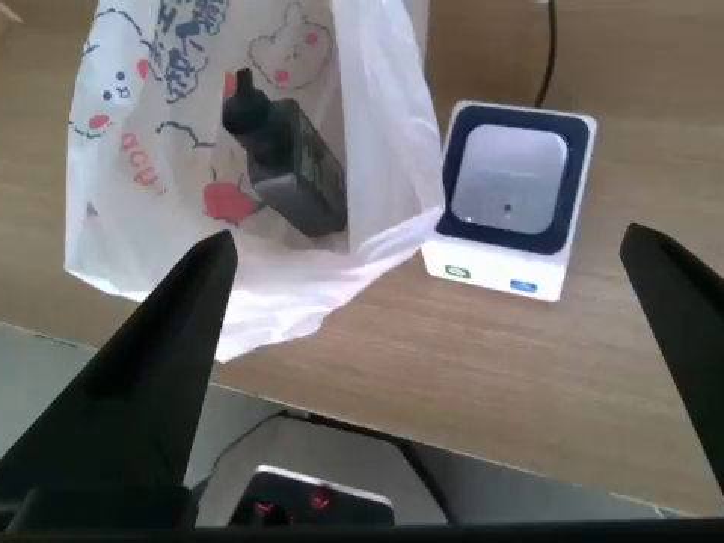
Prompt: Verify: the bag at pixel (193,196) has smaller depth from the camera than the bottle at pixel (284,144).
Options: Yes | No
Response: No

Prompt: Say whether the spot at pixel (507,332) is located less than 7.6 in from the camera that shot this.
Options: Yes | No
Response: No

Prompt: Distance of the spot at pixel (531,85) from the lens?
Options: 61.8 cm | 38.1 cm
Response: 38.1 cm

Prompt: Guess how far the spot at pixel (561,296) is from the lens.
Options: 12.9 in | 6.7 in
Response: 12.9 in

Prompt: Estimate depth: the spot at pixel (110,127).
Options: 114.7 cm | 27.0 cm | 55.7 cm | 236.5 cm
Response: 27.0 cm

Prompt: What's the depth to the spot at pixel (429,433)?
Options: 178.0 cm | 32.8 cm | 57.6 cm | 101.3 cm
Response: 32.8 cm

